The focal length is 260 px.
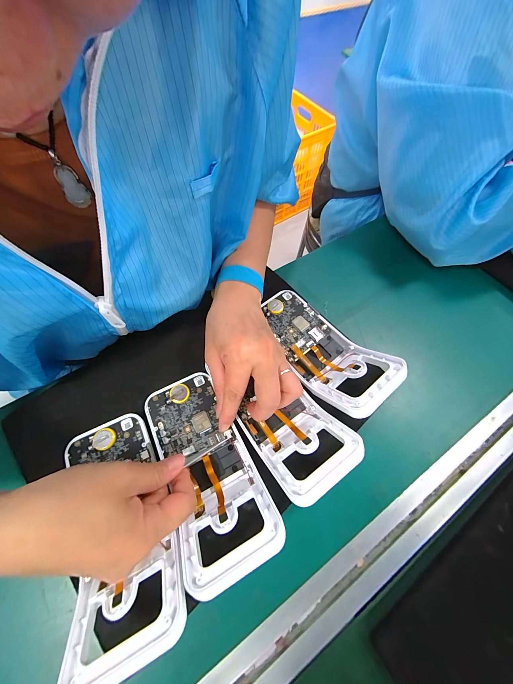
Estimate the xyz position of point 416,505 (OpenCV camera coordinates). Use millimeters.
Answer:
(161, 165, 259)

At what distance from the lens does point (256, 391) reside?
0.225 metres

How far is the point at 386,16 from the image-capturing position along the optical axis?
31.0 centimetres

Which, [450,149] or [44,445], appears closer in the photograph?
[44,445]

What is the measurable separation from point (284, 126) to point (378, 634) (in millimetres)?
437

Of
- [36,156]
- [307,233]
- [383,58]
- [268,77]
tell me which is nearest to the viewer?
[36,156]

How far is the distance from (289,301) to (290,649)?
1.074 feet

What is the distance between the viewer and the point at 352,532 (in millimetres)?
243

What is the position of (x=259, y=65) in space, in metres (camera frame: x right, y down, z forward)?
(0.002, -0.189, 0.175)

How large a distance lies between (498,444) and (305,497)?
23.9 cm

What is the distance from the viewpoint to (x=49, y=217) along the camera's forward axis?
18.3 centimetres

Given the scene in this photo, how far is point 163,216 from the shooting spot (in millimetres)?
206

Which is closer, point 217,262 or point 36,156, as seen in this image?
point 36,156

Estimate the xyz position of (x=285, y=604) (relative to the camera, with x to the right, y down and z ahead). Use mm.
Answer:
(25, 227, 221)

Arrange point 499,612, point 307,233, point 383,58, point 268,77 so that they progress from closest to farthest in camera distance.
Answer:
1. point 268,77
2. point 499,612
3. point 383,58
4. point 307,233

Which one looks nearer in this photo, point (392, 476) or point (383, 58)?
point (392, 476)

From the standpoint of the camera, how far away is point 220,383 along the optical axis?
0.248m

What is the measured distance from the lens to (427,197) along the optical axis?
31.8 centimetres

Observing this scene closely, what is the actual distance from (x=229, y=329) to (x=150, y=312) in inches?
2.81

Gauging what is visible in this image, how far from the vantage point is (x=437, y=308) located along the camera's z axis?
365 millimetres

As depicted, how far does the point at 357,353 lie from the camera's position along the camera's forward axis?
29.2 cm

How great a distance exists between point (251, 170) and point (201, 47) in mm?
82

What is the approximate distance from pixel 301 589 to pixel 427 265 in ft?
1.382
